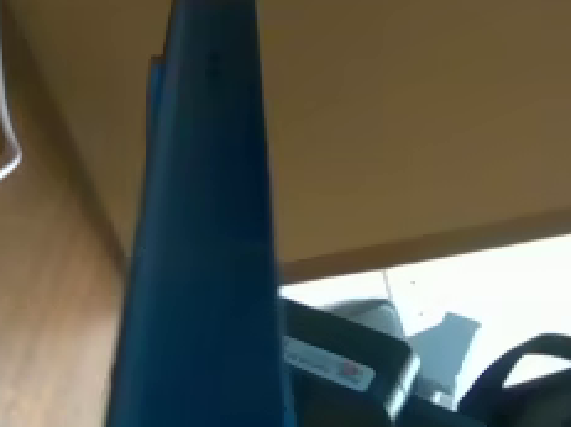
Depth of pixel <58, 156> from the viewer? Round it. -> 90 cm
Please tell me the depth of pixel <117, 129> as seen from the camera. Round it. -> 96 cm
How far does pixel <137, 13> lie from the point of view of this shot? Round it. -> 88 cm
